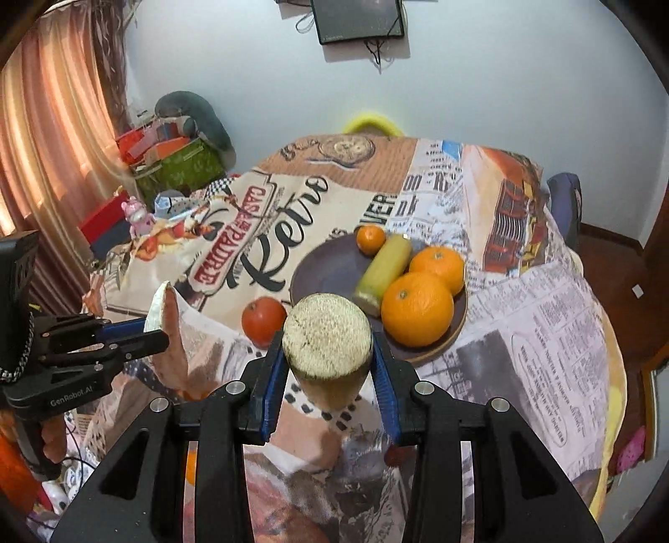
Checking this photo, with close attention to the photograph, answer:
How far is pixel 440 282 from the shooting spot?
0.207m

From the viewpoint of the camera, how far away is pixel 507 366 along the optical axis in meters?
0.194

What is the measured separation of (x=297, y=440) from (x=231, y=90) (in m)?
1.655

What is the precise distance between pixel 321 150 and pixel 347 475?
57.3 centimetres

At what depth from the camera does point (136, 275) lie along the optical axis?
357 millimetres

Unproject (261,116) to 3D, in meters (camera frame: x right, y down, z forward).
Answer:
(-0.373, -0.925, 1.247)

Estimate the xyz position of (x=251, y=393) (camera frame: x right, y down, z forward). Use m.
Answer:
(-0.024, 0.038, 0.076)

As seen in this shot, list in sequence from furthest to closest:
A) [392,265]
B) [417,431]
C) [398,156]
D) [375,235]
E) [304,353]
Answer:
[398,156], [375,235], [392,265], [304,353], [417,431]

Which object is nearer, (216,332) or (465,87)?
(216,332)

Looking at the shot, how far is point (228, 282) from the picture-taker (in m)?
0.333

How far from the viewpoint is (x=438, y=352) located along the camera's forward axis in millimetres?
224

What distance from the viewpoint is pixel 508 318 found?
226mm

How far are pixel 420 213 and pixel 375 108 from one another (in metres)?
1.014

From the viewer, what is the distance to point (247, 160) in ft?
4.898

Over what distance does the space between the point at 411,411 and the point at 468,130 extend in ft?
4.466

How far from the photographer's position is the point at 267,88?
1.112 m

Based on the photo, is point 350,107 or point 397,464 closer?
point 397,464

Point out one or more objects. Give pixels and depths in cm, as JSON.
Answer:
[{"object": "dark round plate", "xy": [322, 267], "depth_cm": 31.2}, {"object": "printed newspaper-style cloth", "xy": [544, 334], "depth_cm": 20.0}, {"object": "tomato", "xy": [264, 320], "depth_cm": 23.9}, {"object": "pink toy", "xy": [140, 217], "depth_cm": 78.0}]
